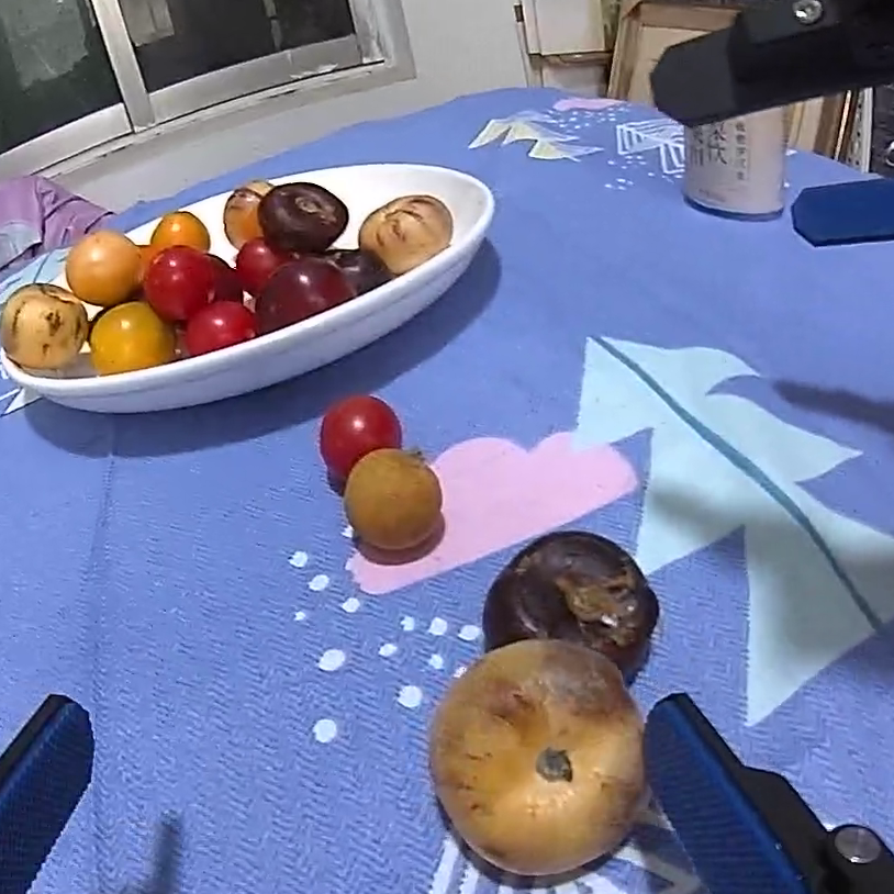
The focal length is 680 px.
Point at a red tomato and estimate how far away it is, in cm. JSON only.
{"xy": [359, 435], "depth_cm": 20.1}
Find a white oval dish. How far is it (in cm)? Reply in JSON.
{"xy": [322, 339], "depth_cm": 23.0}
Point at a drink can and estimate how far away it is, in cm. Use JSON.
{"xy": [734, 165], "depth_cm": 30.3}
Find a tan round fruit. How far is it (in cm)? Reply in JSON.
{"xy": [535, 759], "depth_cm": 10.9}
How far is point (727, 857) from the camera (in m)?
0.07
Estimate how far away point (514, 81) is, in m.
1.32
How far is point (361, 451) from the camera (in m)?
0.20
